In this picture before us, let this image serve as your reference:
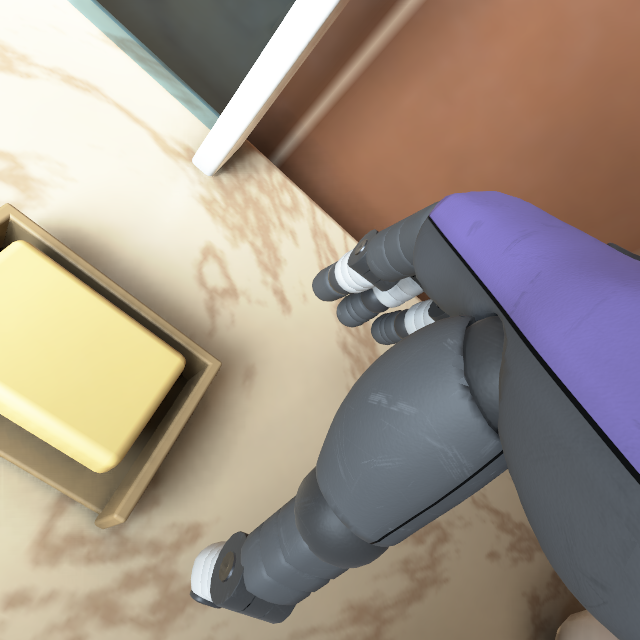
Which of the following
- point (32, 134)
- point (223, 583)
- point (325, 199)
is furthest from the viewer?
point (325, 199)

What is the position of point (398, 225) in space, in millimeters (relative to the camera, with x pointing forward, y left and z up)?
(149, -24, 29)

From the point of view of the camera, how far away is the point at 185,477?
0.933 feet

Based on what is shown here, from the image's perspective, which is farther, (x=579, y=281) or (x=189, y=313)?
(x=189, y=313)

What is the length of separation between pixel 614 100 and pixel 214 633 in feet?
1.458

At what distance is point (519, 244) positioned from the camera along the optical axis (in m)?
0.089

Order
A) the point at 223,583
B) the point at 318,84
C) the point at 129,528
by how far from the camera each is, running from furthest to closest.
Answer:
the point at 318,84 → the point at 129,528 → the point at 223,583

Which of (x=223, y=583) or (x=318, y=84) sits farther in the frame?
(x=318, y=84)

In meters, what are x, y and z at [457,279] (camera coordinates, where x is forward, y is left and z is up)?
(0.099, -0.028, 0.008)

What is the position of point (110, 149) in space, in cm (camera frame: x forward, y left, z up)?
(34.4, 14.7, 12.0)

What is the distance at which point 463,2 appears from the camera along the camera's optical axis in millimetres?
356

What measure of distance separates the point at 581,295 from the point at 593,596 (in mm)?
38

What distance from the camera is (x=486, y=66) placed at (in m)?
0.380

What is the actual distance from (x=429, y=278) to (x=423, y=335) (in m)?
0.027

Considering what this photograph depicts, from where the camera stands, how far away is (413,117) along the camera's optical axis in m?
0.425

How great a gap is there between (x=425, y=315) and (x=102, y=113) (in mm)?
296

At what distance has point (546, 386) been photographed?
6.5cm

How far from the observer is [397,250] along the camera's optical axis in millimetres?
146

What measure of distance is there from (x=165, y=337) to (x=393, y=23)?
29.8 centimetres

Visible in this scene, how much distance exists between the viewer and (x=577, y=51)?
35.4cm

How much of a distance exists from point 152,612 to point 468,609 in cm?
24.5

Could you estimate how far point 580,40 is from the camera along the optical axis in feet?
1.145

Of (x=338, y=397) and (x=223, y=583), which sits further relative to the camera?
(x=338, y=397)
